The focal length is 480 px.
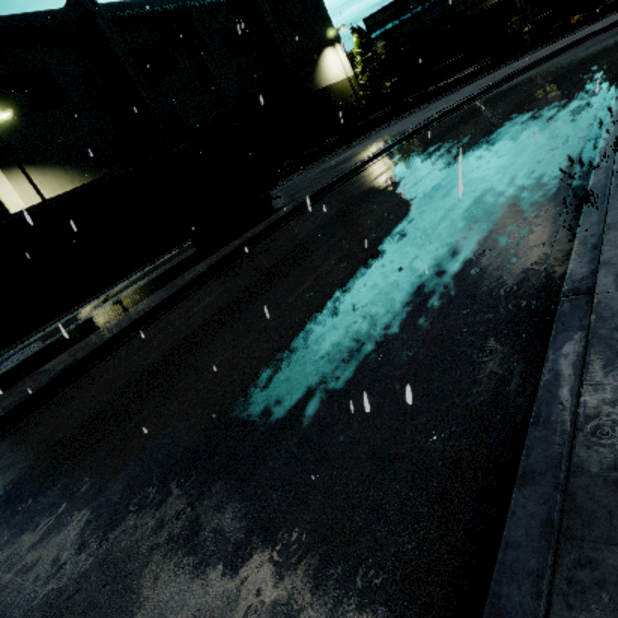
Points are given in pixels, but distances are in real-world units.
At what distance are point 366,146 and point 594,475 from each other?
2578cm

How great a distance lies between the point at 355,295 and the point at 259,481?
404 cm

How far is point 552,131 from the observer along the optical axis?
467 inches

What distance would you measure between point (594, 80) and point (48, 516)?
18812 mm

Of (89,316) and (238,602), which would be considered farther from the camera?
(89,316)

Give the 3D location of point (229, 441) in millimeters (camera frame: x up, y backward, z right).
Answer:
(-1612, -6167, -929)

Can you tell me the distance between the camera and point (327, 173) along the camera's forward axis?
23.5 meters

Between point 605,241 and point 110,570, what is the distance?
638cm

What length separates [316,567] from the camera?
3821 mm

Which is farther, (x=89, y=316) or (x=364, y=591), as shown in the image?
(x=89, y=316)

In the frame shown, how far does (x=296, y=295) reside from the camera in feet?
32.6

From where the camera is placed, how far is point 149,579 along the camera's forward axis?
472 centimetres

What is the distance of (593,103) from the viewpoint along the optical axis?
41.1 ft

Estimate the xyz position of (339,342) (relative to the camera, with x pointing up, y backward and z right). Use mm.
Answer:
(-474, -7081, 481)

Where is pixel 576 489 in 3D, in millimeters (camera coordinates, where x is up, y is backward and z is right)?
(-1145, -2898, 1706)

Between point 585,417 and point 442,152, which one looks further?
point 442,152

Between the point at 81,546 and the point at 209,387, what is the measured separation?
273 centimetres

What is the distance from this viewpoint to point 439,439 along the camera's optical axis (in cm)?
430

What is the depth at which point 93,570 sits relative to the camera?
5272mm

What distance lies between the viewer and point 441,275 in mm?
7354

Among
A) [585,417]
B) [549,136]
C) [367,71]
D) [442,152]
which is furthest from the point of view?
[367,71]

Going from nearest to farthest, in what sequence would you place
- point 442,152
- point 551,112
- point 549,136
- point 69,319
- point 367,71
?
1. point 549,136
2. point 551,112
3. point 442,152
4. point 69,319
5. point 367,71

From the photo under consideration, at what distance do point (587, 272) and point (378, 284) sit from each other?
12.7 ft
